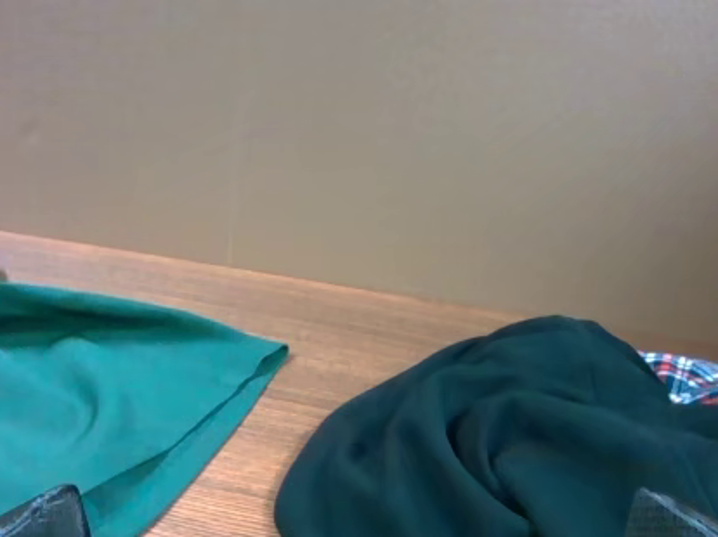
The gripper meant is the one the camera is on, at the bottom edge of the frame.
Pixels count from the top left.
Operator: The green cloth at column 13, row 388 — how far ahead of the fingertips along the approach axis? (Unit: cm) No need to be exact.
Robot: Still 24 cm.
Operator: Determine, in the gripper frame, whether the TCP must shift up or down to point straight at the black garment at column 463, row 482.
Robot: The gripper should go down.
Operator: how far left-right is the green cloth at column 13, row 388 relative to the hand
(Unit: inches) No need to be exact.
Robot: 9 in left, more or less.
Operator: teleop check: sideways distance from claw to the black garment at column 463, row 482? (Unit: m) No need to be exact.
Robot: About 0.04 m right.
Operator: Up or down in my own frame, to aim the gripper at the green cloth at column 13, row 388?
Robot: Go down.
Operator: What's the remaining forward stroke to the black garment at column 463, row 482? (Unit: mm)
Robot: 138 mm ahead.
